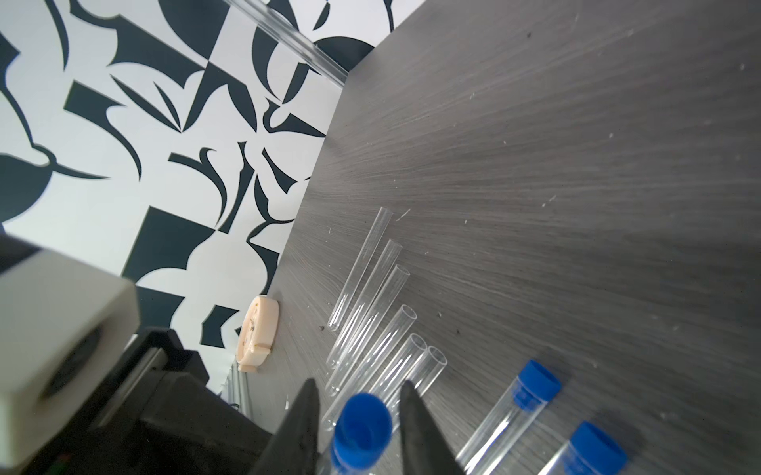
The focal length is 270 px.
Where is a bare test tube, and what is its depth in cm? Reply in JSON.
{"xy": [384, 213], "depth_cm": 32.5}
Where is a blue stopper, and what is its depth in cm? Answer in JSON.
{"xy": [601, 454], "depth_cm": 10.8}
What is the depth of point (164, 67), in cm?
55.7
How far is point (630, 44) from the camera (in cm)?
15.4
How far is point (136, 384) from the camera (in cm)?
11.1
